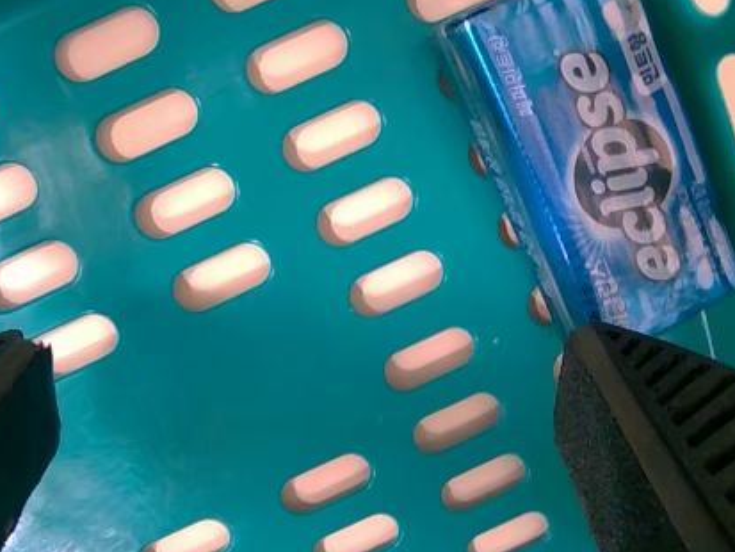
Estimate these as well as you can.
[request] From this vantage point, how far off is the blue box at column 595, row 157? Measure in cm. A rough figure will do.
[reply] 14 cm
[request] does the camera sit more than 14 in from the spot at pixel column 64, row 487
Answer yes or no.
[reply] No
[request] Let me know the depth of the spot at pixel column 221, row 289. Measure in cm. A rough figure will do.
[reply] 16 cm
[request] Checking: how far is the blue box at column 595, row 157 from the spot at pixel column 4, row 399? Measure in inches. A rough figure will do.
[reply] 5 in
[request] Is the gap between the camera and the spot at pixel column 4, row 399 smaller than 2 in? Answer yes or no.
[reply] No
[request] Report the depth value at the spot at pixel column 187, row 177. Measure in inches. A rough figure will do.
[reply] 6 in
